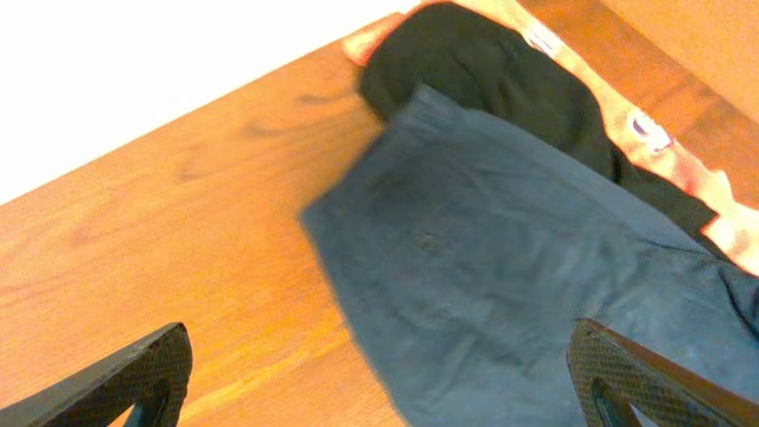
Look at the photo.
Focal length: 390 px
Input: Are my fingertips within 20 cm of the navy garment seen at (486, 244)? (yes/no)
Output: No
